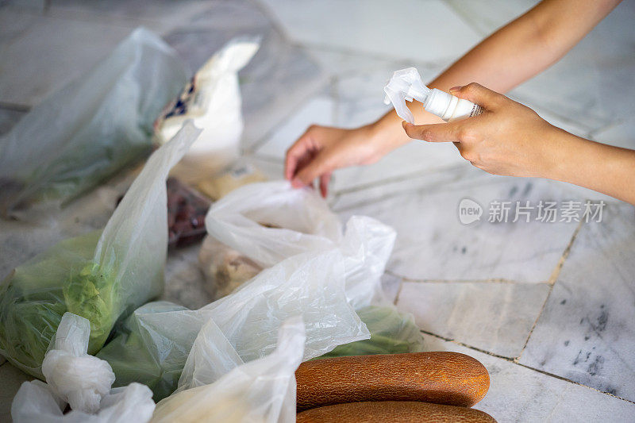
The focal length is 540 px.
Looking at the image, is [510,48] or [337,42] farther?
[337,42]

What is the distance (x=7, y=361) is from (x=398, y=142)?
81 centimetres

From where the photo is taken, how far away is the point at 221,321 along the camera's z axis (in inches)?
32.8

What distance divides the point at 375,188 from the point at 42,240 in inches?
30.7

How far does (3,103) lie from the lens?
1.53m

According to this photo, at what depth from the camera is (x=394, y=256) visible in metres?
1.21

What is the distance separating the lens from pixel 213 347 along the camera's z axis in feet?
2.43

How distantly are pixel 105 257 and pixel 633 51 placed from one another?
5.58ft

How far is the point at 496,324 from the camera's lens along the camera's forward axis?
1.03 m

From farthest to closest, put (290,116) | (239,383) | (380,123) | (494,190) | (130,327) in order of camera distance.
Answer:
(290,116), (494,190), (380,123), (130,327), (239,383)

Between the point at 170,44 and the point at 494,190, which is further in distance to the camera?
the point at 170,44

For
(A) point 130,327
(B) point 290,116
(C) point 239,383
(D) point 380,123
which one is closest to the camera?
(C) point 239,383

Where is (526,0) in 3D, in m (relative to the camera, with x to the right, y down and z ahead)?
(0.79, -0.80, 2.05)

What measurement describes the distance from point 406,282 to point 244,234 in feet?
1.22

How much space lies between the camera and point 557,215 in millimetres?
1238

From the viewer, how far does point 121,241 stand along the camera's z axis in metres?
0.88

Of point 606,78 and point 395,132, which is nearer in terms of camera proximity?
point 395,132

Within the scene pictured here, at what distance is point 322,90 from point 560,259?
866 millimetres

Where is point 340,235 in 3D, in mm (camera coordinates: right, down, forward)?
(44, 45, 1033)

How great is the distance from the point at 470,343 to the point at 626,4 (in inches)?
63.7

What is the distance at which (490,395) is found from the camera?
90cm

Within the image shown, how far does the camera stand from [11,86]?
62.7 inches

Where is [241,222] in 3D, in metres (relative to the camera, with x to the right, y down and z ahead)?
(-0.14, 0.02, 1.03)
